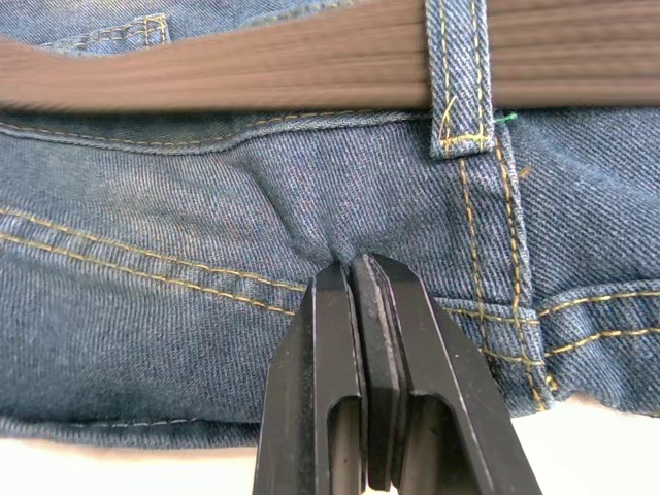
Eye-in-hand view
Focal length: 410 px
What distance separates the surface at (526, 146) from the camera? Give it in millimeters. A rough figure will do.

86 millimetres

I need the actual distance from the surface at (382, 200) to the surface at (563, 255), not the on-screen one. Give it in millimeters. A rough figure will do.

41 millimetres

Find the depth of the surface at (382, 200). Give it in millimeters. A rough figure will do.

96 millimetres

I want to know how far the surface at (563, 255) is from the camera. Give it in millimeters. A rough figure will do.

84 millimetres

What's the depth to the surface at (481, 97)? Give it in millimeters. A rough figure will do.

84 millimetres

